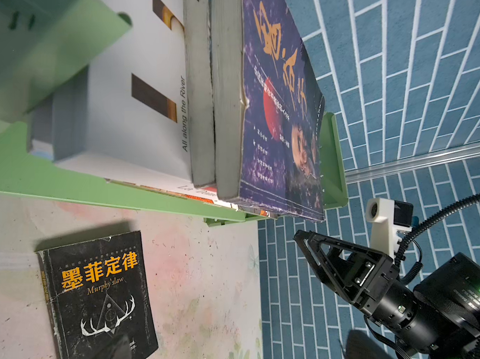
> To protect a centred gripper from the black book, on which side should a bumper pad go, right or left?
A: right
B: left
B
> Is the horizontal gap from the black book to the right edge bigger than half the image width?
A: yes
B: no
A
